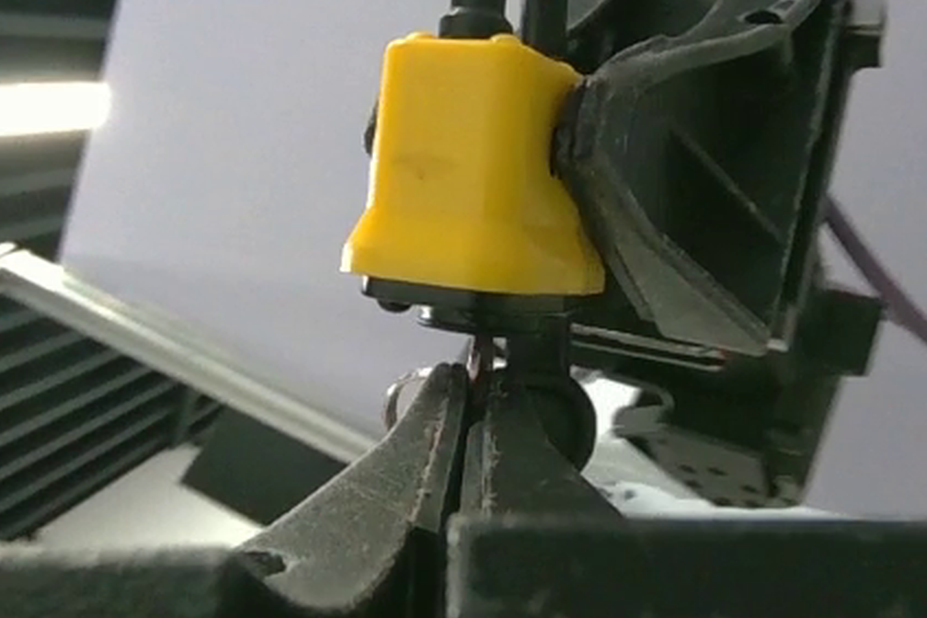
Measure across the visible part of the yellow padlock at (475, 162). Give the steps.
Real span ≈ 3.3 cm
Edge pixels: (472, 289), (478, 39)
Span in pixels = √((478 − 472)² + (289 − 39)²) = 250 px
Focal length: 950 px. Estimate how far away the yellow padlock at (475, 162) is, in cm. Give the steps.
Distance from the camera = focal length × real span ÷ span in pixels = 950 × 3.3 ÷ 250 = 12.5 cm
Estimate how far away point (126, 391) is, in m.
3.872
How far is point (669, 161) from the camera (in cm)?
17.0
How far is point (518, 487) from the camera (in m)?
0.091
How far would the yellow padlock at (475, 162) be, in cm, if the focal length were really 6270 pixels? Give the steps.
Distance from the camera = focal length × real span ÷ span in pixels = 6270 × 3.3 ÷ 250 = 82.8 cm
